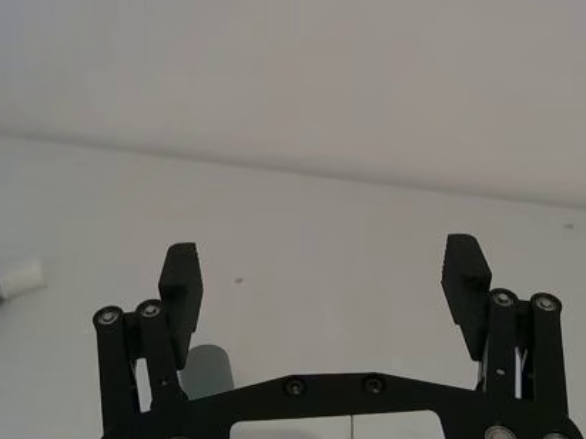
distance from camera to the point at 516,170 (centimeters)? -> 46.8
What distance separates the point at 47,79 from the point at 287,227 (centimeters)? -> 26.5
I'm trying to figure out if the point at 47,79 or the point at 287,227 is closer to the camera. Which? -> point at 287,227
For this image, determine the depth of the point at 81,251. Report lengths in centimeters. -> 40.3
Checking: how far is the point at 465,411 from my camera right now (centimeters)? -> 11.3
